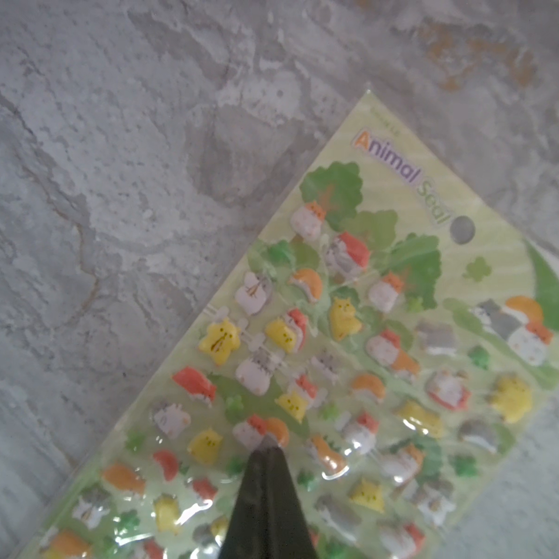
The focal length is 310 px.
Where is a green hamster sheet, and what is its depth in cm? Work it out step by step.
Location: (391, 330)
Edge pixels: (193, 323), (447, 527)
Size in the image = sqrt((447 - 193)**2 + (527 - 323)**2) = 326 px
Real size ~ 9.8 cm
Depth = focal length * real size / size in the image = 310 * 9.8 / 326 = 9.3 cm
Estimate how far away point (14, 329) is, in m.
0.100
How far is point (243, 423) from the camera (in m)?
0.097
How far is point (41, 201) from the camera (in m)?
0.100
